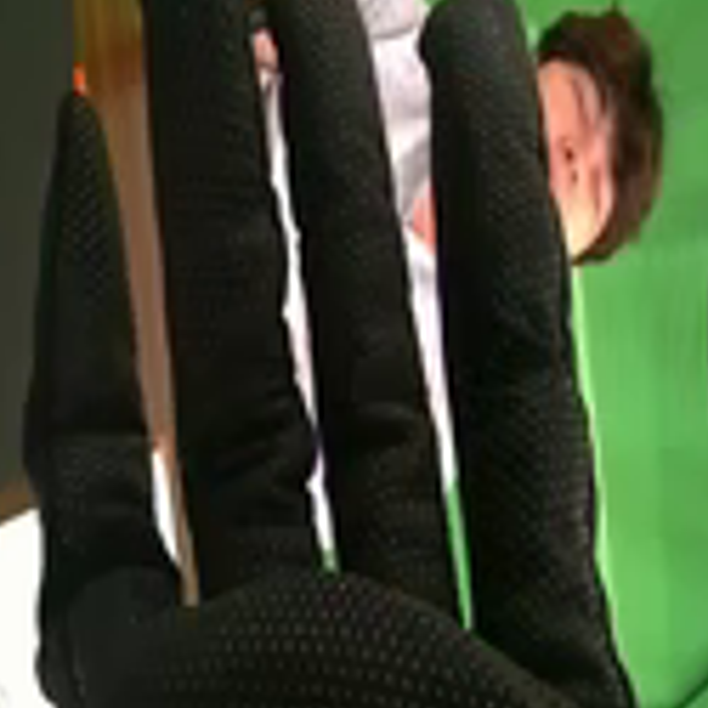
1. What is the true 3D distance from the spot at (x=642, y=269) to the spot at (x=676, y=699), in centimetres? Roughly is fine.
47 cm
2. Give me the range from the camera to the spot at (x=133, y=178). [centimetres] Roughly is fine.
42 cm
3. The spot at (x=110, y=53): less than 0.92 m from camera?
Yes
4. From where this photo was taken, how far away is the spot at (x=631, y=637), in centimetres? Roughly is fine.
128 cm
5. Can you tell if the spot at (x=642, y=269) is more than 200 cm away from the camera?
No
